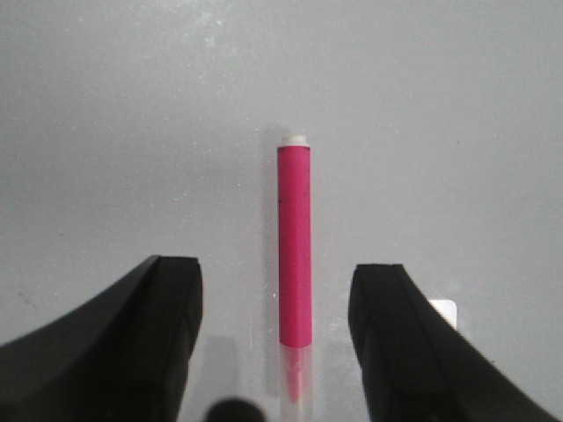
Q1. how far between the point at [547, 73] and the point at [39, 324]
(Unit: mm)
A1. 276

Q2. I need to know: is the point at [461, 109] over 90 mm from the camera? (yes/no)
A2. yes

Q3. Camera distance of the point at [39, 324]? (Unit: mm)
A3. 197

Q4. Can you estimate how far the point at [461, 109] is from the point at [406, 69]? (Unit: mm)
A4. 34

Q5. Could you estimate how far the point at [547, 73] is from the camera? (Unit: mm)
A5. 224

